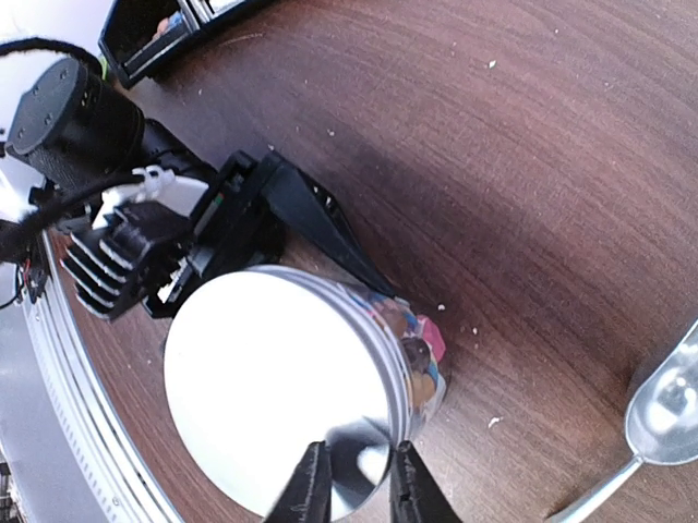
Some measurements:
- Range to the surface at (515, 287), in m?
= 0.176
- I want to know how far the surface at (50, 236) is from the camera. I need it in m.
= 0.396
- Find the distance between the surface at (290, 189) and the camera. I need it in m.
= 0.164
- What distance separates the surface at (524, 121) from the camera, in m?
= 0.185
- Which object, the surface at (378, 353) or the surface at (89, 162), has more distance to the camera?
= surface at (89, 162)
